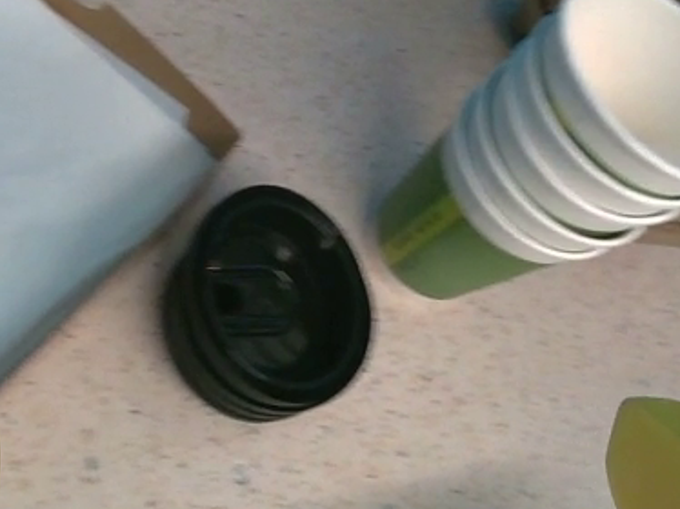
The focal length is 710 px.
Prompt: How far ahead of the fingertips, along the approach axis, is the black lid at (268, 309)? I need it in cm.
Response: Around 16.8 centimeters to go.

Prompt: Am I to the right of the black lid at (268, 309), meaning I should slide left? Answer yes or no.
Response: yes

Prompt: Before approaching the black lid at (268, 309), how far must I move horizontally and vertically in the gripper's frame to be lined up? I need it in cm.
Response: Go 1.4 centimeters left and 11.2 centimeters down.

